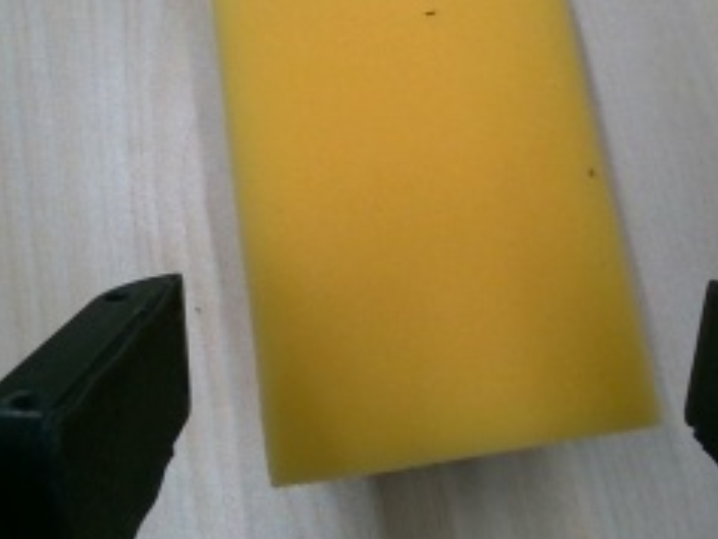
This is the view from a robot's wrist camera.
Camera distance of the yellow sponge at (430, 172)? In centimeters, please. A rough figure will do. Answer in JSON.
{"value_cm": 12}

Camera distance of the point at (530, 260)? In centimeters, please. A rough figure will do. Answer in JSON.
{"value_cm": 12}

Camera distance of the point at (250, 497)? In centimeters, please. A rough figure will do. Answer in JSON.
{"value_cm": 15}

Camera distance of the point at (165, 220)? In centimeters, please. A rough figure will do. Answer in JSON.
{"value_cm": 16}

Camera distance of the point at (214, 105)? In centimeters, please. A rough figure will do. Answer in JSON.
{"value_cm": 16}

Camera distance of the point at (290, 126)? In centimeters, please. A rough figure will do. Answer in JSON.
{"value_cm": 13}

